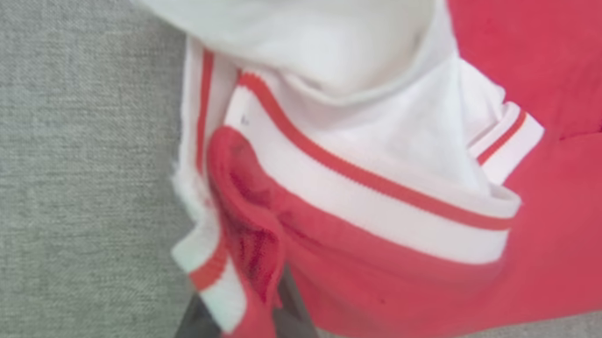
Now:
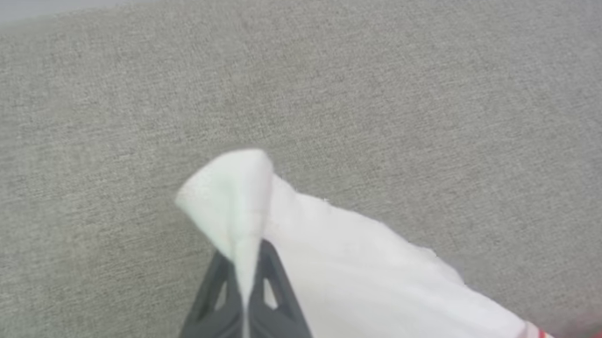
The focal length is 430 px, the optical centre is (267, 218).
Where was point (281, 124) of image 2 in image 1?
out of view
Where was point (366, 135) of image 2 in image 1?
out of view
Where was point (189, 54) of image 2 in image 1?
out of view
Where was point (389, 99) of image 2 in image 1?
out of view
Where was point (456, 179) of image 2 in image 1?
out of view
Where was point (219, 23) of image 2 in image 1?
out of view
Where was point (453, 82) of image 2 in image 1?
out of view
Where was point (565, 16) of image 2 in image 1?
out of view
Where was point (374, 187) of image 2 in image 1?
out of view
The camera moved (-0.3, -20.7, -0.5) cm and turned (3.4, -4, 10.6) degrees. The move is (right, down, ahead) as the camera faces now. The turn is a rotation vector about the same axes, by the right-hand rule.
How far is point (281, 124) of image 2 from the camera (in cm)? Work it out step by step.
Same point in image 1: out of view, so can't triangulate
Depth by eye ~ 22.9 cm
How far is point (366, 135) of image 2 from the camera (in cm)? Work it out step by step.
Same point in image 1: out of view, so can't triangulate
Depth by eye ~ 23.3 cm
